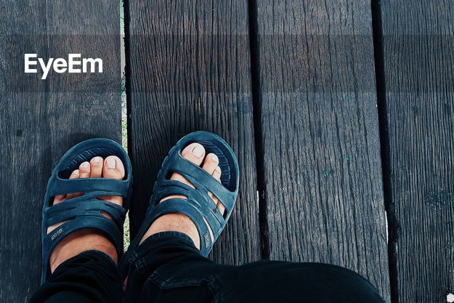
Prompt: 0.05 m: is the blue sandal at pixel (85, 201) wider than that?
Response: yep

